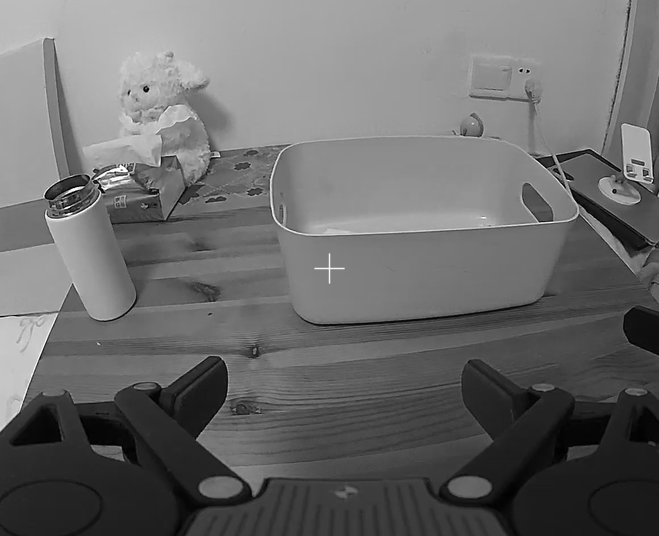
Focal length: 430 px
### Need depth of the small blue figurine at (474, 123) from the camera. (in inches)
about 28.0 inches

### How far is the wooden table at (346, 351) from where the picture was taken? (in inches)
about 15.2 inches

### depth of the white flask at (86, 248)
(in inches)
about 14.4 inches

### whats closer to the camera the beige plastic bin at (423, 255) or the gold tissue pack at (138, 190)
the beige plastic bin

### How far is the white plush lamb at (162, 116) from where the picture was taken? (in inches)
about 23.3 inches

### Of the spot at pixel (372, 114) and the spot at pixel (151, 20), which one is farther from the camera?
the spot at pixel (372, 114)

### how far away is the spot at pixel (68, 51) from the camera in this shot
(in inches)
about 23.2 inches

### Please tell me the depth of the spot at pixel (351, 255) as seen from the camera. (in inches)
about 13.3 inches

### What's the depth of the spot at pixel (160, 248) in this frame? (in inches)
about 20.8 inches

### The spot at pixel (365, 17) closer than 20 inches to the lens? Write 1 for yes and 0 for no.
0

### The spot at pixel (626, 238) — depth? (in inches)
about 24.5 inches

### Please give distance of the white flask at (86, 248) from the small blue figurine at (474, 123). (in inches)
about 25.9 inches

